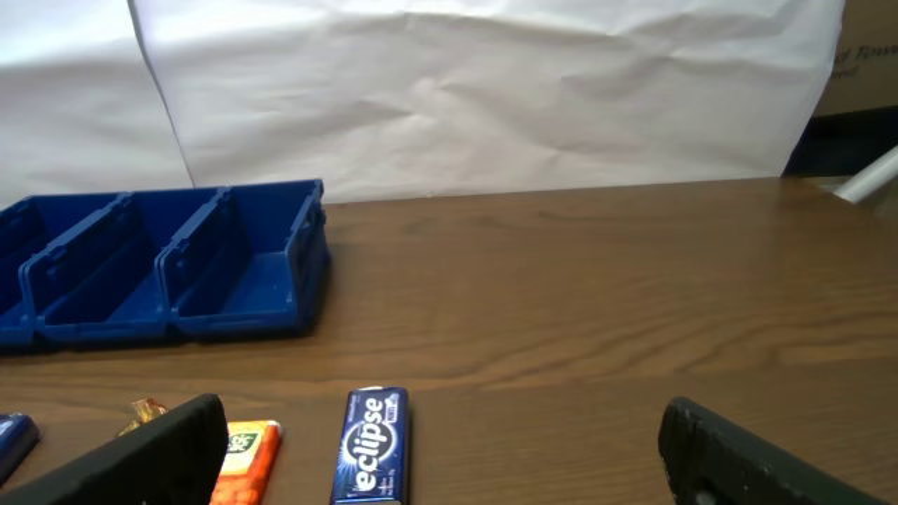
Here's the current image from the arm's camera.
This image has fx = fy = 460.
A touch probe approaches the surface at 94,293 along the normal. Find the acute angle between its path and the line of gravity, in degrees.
~87°

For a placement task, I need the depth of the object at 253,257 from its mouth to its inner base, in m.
~0.078 m

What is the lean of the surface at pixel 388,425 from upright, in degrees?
~87°

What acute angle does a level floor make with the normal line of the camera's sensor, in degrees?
~30°

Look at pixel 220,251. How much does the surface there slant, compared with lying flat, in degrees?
~87°

